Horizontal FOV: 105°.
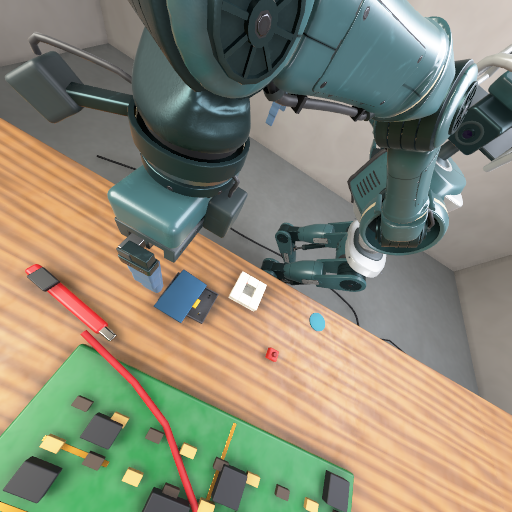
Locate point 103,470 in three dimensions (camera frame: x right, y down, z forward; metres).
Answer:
(-0.273, 0.384, 0.349)

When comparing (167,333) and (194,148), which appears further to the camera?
(167,333)

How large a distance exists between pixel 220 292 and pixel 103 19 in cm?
305.6

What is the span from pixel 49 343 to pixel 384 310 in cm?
217.3

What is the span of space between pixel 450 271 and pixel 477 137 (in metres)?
2.950

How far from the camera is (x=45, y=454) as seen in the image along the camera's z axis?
334mm

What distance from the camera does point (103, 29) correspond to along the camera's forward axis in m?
1.933

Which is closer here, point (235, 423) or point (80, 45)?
point (235, 423)

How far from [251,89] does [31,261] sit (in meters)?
0.649

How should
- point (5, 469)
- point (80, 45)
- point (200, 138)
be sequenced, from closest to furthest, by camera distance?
point (200, 138)
point (5, 469)
point (80, 45)

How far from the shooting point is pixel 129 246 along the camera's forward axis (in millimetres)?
138

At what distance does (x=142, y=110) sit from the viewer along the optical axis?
0.309 ft

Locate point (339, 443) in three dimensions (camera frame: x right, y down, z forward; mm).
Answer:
(225, 505, 526)

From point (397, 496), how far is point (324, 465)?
25.8 centimetres

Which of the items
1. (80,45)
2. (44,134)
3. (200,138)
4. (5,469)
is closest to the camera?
(200,138)

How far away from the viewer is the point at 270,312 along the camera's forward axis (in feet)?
2.016

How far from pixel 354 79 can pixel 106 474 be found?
0.641 m

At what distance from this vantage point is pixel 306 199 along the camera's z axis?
6.880 ft

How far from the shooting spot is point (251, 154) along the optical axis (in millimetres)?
2090

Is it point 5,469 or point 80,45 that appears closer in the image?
point 5,469

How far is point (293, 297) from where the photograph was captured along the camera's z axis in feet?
2.188

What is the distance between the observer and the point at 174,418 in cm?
41.2

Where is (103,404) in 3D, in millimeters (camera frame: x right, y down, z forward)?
(-300, 292, 384)
